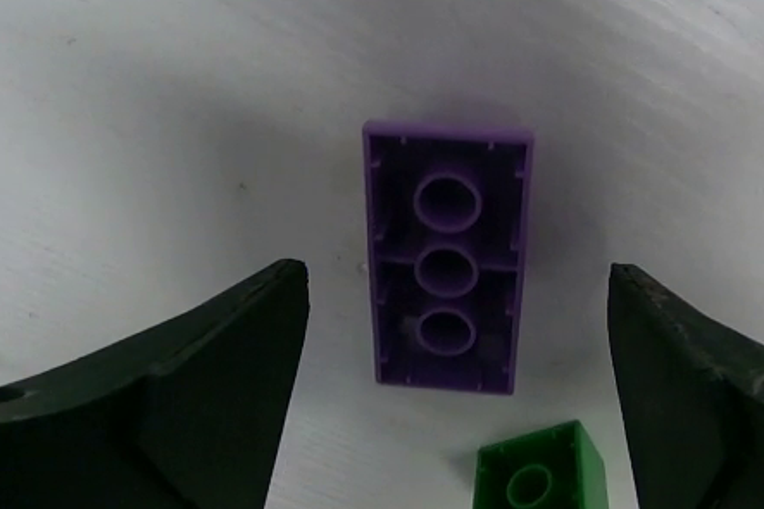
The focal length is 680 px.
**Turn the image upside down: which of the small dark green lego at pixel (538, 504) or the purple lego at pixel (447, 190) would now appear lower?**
the purple lego

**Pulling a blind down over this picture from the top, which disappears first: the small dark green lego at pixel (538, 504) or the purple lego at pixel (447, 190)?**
the purple lego

